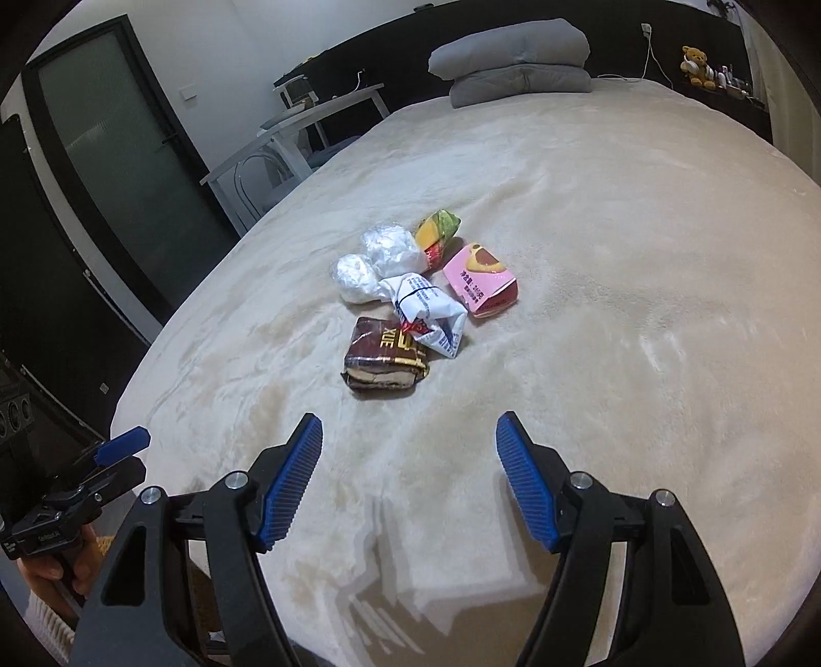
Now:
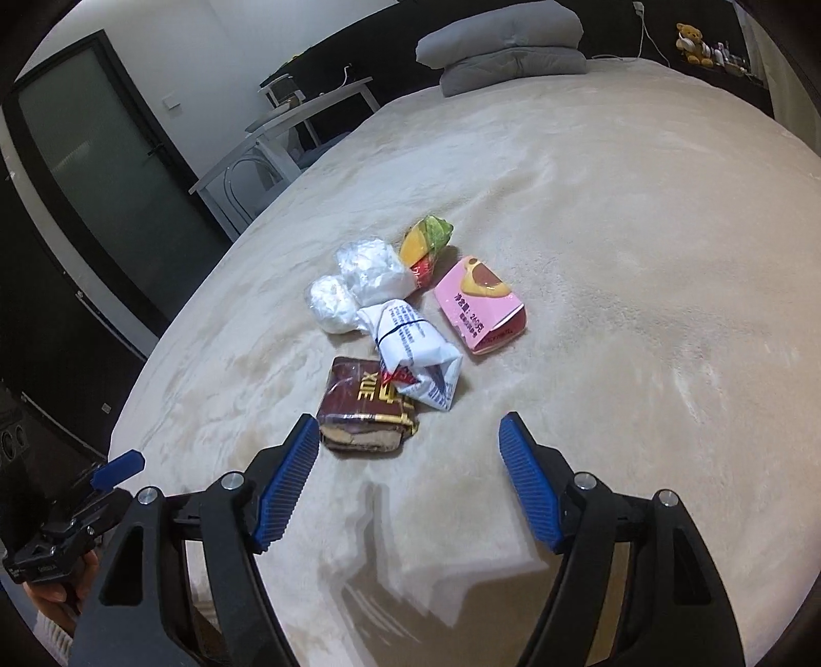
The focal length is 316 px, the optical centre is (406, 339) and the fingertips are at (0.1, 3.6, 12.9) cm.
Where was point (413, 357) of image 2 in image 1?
[429, 309]
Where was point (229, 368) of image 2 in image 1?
[251, 334]
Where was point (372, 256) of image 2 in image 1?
[394, 238]
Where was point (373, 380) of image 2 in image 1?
[392, 334]
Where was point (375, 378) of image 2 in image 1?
[394, 332]
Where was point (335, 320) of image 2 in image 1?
[358, 290]
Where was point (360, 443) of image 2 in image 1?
[381, 381]
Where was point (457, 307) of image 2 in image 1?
[463, 281]
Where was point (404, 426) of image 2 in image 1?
[418, 368]
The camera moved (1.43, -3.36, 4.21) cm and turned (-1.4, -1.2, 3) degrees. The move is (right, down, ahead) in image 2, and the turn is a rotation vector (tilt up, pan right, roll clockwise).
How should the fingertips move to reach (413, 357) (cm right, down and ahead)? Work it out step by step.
In image 1: (429, 309)
Lens distortion: small
Corrected for the turn = (429, 309) rotated by (1.4, 1.2, -3) degrees = (434, 300)
Disparity in y = 300 - 357 = -57 px
Pixels from centre = 300 - 339 = -39 px
Depth = (focal length · move down - pixels from centre · move ahead) / disparity = (316 · (-3.36) - (-39) · 4.21) / (-57) = (-1061.76 - (-164.19)) / (-57) = -897.57 / (-57) = 15.7 cm
Right of the camera = (x - centre x) · depth / focal length = (413 - 406) · 15.7 / 316 = 0.3 cm
Down from the camera = (y - centre y) · depth / focal length = (357 - 339) · 15.7 / 316 = 0.9 cm
From the fingertips = (right, down, depth) - fingertips = (0.3, 0.9, 15.7) - (0.1, 3.6, 12.9) = (0.2, -2.7, 2.8) cm
Between the fingers? no
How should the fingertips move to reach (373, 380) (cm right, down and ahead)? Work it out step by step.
In image 1: (392, 334)
Lens distortion: small
Corrected for the turn = (392, 334) rotated by (1.4, 1.2, -3) degrees = (398, 327)
Disparity in y = 327 - 380 = -53 px
Pixels from centre = 327 - 339 = -12 px
Depth = (focal length · move down - pixels from centre · move ahead) / disparity = (316 · (-3.36) - (-12) · 4.21) / (-53) = (-1061.76 - (-50.52)) / (-53) = -1011.24 / (-53) = 19.1 cm
Right of the camera = (x - centre x) · depth / focal length = (373 - 406) · 19.1 / 316 = -2.0 cm
Down from the camera = (y - centre y) · depth / focal length = (380 - 339) · 19.1 / 316 = 2.5 cm
From the fingertips = (right, down, depth) - fingertips = (-2.0, 2.5, 19.1) - (0.1, 3.6, 12.9) = (-2.1, -1.1, 6.2) cm
Between the fingers? no
